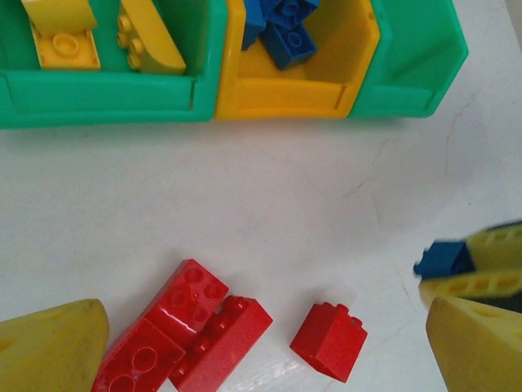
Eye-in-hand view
If you crop this photo a little at a time from the bottom edge, which of the large red lego seen at (x=329, y=340) or the blue lego seen at (x=449, y=259) gets cut off first? Answer: the large red lego
Which side of the blue lego seen at (x=449, y=259) would I tap, right or left as seen in the image, to move it farther from the large red lego seen at (x=329, y=340)? Answer: left
In top-left-origin pixel coordinates, would checking whether the y of the blue lego seen at (x=449, y=259) is below the y of the large red lego seen at (x=329, y=340) numerically return true? Answer: yes
If a person has spotted the blue lego seen at (x=449, y=259), is looking rightward in the picture the right advice for finding the large red lego seen at (x=329, y=340)? Answer: no
